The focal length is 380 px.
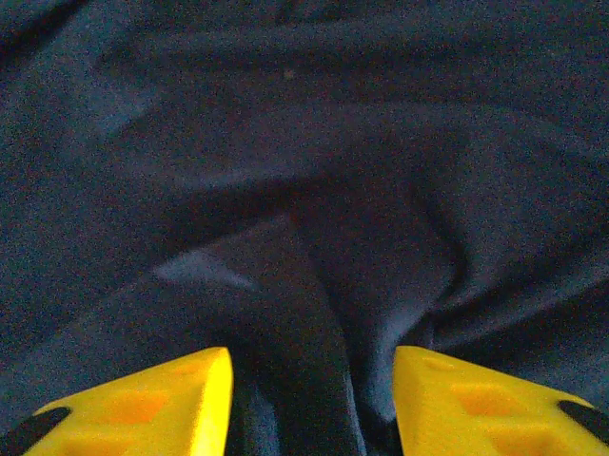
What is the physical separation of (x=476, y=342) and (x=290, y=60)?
122mm

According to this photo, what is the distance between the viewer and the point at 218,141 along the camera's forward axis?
5.35 inches

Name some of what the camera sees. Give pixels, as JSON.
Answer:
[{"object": "navy t-shirt", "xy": [285, 285]}]

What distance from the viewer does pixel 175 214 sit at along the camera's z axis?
0.136 meters

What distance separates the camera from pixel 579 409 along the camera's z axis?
2.40 inches

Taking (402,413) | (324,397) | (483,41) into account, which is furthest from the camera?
(483,41)

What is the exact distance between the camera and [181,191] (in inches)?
5.38

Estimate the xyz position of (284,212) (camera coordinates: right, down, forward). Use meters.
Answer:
(-0.007, -0.005, 0.135)

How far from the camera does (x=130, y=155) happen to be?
0.445 ft

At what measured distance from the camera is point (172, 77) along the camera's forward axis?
134 mm

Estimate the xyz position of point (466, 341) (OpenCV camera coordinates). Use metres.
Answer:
(0.058, 0.041, 0.134)

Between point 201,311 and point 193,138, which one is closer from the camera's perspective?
point 201,311

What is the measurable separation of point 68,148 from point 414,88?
0.128 meters

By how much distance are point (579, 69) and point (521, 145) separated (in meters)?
0.031

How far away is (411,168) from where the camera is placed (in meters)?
0.133

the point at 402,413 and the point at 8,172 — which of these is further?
the point at 8,172

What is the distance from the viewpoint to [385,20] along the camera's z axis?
13.2 cm

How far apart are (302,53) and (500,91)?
72 millimetres
